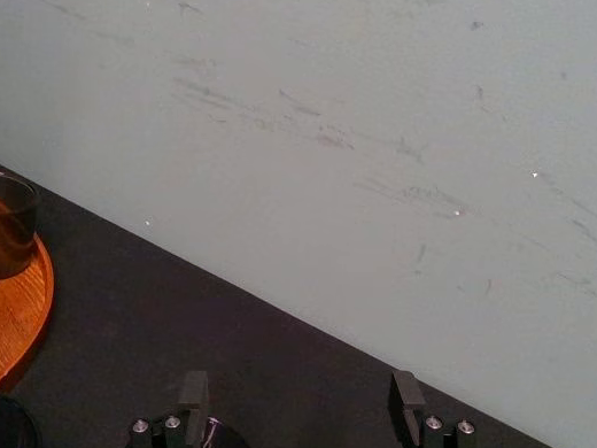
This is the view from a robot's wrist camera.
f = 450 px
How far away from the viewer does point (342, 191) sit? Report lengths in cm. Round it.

40 centimetres

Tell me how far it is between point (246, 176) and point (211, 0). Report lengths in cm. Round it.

15 centimetres

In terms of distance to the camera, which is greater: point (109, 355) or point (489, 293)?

Point (489, 293)

